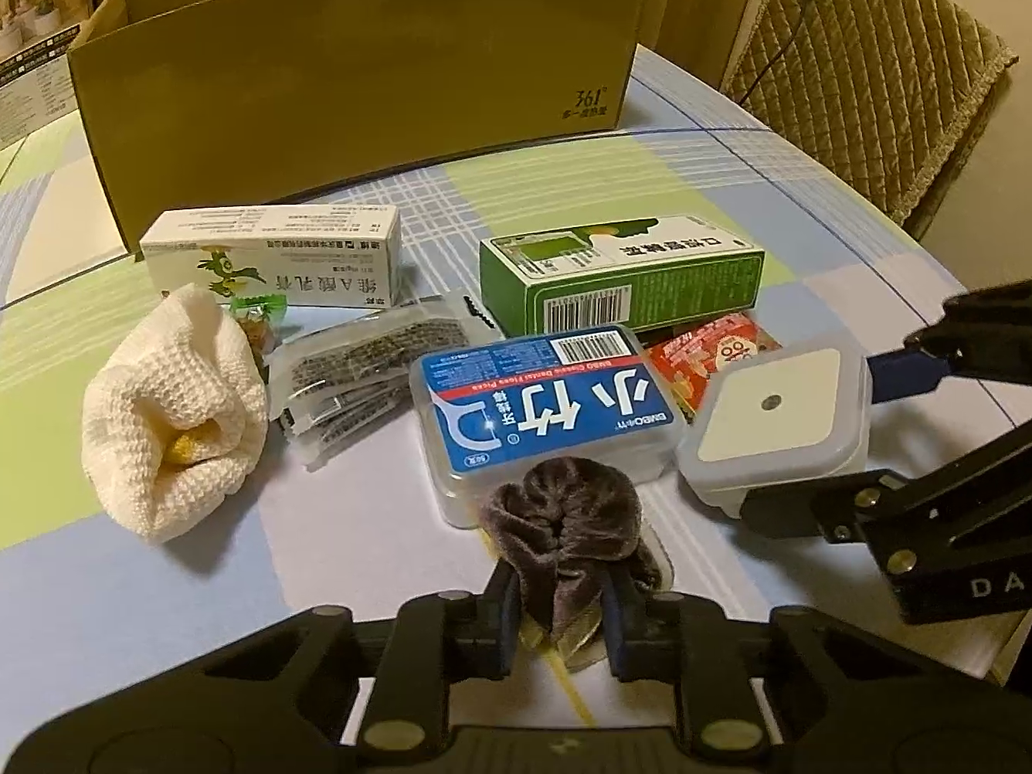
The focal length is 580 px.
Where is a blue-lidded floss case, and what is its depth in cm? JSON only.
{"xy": [544, 407], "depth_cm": 18.3}
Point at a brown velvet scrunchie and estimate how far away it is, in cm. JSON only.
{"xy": [560, 511], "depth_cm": 14.9}
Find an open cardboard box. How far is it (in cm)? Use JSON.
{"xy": [347, 86], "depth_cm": 24.6}
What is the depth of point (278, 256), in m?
0.22
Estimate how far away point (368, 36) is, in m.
0.23
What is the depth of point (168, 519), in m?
0.14
